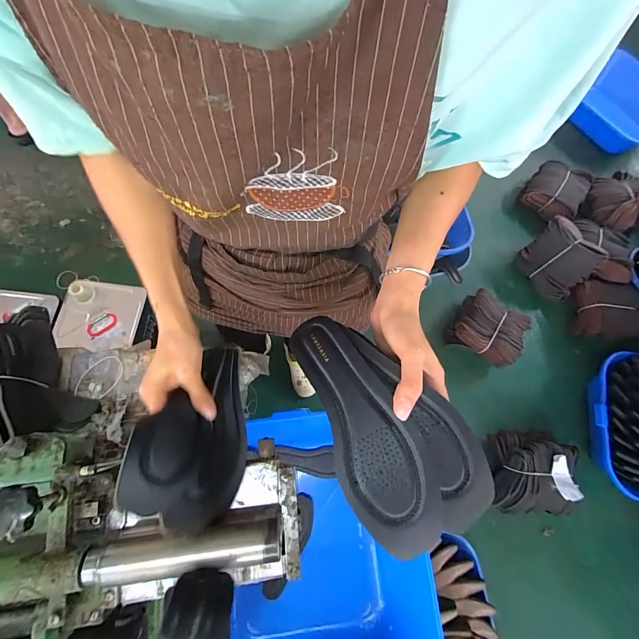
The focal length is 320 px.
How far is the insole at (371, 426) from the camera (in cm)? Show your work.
Endpoints: (326, 317), (412, 559)
Physical span ≈ 22.6 cm
Apparent span = √((412 − 326)² + (559 − 317)²) = 257 px
Distance = focal length × physical span ÷ apparent span = 320 × 22.6 ÷ 257 = 28.1 cm
